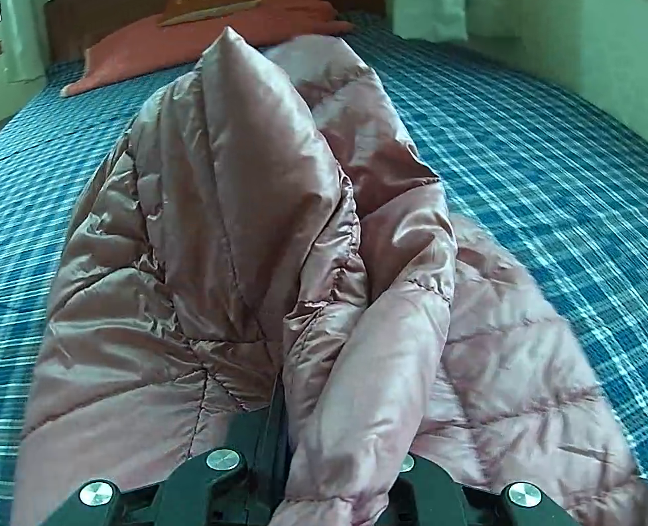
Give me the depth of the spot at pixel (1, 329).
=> Estimated at 11.8 inches.
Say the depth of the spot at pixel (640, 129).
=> Depth: 22.2 inches.
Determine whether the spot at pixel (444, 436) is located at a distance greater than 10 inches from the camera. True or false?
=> false
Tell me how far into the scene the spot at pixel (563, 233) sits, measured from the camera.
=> The camera is 13.6 inches from the spot at pixel (563, 233).
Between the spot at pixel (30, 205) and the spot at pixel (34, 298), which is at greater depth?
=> I think the spot at pixel (30, 205).
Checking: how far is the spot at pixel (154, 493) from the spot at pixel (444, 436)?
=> I get 5.0 inches.
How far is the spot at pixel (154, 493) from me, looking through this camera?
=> 2.7 inches.
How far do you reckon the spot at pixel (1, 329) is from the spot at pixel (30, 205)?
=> About 10.5 inches.
